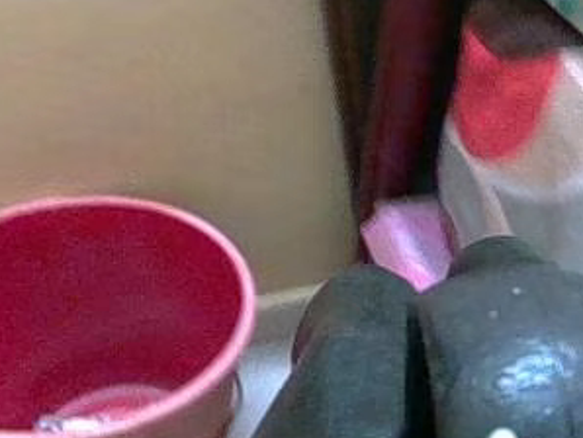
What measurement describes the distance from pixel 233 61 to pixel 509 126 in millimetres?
278

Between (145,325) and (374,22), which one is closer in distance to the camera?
(374,22)

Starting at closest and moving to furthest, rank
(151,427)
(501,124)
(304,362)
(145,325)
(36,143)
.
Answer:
(304,362)
(501,124)
(151,427)
(36,143)
(145,325)

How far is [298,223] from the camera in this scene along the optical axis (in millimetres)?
838

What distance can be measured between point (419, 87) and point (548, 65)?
6.17 inches

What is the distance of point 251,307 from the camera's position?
0.679 m

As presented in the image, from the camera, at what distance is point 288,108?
0.738 meters

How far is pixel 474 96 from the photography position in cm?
53.8

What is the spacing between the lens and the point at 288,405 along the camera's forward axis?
6.8 centimetres

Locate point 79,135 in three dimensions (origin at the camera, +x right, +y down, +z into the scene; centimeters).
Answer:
(-17.9, -7.1, 71.2)

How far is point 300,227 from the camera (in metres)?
0.842

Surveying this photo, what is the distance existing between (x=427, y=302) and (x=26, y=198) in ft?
2.363

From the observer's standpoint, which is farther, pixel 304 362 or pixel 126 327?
pixel 126 327

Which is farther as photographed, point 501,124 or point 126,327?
point 126,327

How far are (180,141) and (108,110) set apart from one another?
0.070m

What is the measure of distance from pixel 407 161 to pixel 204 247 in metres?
0.206

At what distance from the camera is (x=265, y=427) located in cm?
6.8

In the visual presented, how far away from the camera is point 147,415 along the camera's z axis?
606mm

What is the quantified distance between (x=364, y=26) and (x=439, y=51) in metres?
0.079

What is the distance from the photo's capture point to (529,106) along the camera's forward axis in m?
0.482

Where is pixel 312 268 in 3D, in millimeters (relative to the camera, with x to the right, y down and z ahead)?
(25, 55, 885)

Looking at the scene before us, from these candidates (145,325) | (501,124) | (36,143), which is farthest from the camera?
(145,325)

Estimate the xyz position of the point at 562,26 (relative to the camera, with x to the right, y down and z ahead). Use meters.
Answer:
(0.163, -0.116, 0.465)
